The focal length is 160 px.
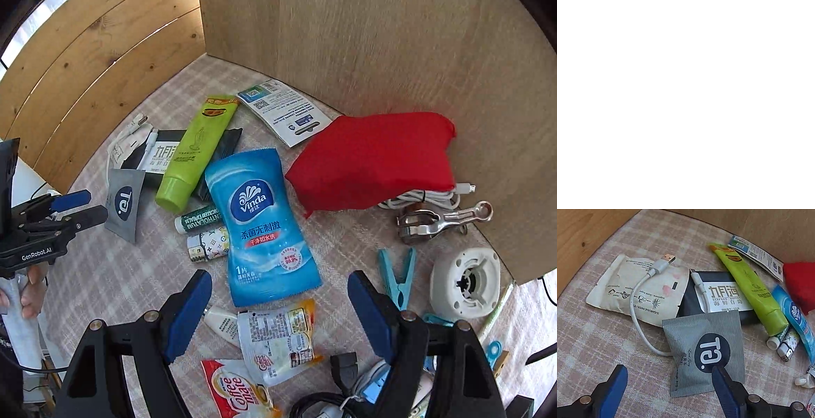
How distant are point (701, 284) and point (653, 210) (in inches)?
7.48

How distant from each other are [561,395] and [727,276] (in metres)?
0.222

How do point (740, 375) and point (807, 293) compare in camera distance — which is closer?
point (740, 375)

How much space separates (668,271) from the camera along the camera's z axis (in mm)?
162

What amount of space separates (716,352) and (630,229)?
0.209m

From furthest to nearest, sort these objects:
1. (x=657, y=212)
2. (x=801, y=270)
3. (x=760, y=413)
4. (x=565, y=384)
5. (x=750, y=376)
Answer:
(x=657, y=212)
(x=801, y=270)
(x=750, y=376)
(x=565, y=384)
(x=760, y=413)

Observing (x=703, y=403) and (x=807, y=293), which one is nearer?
(x=703, y=403)

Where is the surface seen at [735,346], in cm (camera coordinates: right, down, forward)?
(4.8, 3.0, 14.6)

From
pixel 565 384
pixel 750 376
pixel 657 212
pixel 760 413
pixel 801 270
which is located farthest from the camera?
pixel 657 212

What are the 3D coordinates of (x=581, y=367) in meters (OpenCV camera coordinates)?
(-0.094, 0.049, 0.119)

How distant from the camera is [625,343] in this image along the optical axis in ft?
0.457

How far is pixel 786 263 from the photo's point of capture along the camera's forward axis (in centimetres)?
26.0

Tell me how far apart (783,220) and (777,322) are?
0.643ft

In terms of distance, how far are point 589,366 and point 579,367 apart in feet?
0.036

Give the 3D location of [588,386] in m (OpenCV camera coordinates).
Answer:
(-0.086, 0.064, 0.114)

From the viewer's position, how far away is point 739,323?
5.87 inches

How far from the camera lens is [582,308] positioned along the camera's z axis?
14.3 centimetres

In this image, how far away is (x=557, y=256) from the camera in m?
0.122

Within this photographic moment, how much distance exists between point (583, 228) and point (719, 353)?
205 mm

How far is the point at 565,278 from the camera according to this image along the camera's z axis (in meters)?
0.142

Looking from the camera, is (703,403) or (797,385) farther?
(797,385)

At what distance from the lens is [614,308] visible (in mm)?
142

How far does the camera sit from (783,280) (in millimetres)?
226
